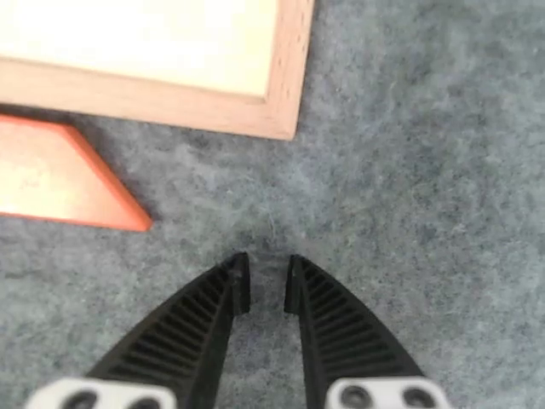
I need to know if the spot at (342,227) is closer than 6 cm to the camera. Return JSON.
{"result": false}
Find the depth of the spot at (291,293). In cm, please. Return JSON.
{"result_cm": 11.4}
what depth is the spot at (358,125) at
In cm, please. Return JSON.
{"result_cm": 12.0}
Using depth, how far is the spot at (358,125) from the spot at (2,311)? In cm, please. Return JSON.
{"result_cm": 12.1}
What is the true 3D distance from the spot at (389,93) to the spot at (249,149)? In cm, please. Return JSON.
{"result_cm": 4.7}
What's the distance to the spot at (2,311) from the camera position? In cm, please. Return JSON.
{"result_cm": 11.3}
